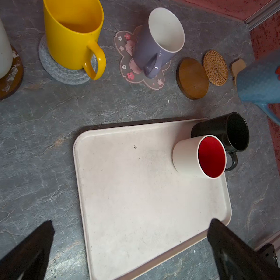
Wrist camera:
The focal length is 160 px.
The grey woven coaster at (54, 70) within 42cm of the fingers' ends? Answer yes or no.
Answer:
Yes.
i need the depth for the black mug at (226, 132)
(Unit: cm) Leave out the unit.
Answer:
32.8
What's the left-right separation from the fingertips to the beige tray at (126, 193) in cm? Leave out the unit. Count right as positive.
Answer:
-0.7
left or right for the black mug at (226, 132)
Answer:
right
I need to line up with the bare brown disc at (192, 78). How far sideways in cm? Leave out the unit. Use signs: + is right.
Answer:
+17.1
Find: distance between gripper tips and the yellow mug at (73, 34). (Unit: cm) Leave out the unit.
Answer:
23.0
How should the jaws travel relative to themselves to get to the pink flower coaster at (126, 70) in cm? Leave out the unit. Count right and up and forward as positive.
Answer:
[-0.8, +5.6, +32.6]
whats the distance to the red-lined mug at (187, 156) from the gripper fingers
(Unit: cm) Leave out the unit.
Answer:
26.4
